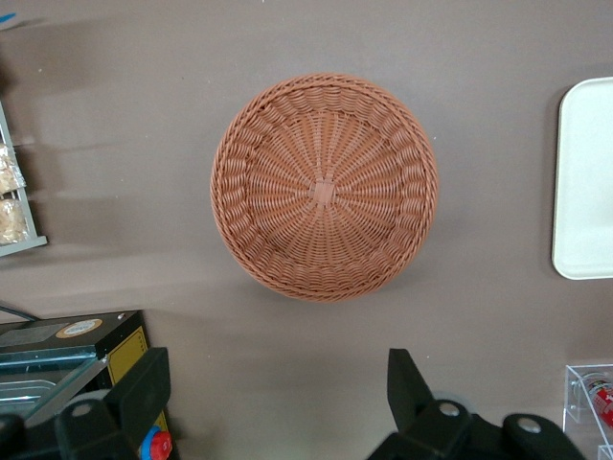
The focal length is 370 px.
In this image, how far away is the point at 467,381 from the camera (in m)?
0.569

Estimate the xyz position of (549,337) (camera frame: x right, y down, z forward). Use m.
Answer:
(0.353, 0.151, 0.543)

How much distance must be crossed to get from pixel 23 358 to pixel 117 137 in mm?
324

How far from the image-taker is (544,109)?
47.8 cm

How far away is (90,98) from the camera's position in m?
0.527

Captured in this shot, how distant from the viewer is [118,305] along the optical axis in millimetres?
595

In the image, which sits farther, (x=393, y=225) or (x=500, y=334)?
(x=500, y=334)

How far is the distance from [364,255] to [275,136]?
20.6 centimetres

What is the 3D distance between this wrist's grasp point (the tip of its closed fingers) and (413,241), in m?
0.351

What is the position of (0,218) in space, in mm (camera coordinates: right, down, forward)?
(-450, -23, 539)

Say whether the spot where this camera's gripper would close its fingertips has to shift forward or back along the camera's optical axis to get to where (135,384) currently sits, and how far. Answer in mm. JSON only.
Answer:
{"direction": "back", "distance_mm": 44}

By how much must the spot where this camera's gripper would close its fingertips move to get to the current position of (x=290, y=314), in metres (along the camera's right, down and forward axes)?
(-0.016, 0.070, 0.409)

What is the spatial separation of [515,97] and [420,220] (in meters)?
0.204

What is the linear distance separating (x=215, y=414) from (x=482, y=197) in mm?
544

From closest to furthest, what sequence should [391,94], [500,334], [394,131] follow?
[391,94] → [394,131] → [500,334]

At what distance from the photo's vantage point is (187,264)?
570 mm

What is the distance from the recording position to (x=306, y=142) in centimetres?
51.0

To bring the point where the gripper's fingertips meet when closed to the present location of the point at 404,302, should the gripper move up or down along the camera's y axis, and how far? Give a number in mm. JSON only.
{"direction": "down", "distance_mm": 47}

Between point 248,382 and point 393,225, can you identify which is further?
point 248,382

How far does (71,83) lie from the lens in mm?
525

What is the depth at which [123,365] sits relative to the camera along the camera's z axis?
1.723 feet

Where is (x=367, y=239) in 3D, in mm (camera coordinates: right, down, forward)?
(82, 6, 525)

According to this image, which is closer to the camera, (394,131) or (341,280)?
(394,131)

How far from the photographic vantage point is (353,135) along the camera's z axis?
19.76 inches

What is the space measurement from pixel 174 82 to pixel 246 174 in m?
0.161

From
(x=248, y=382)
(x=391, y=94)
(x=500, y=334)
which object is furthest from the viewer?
(x=248, y=382)

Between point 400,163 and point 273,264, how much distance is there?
0.733ft
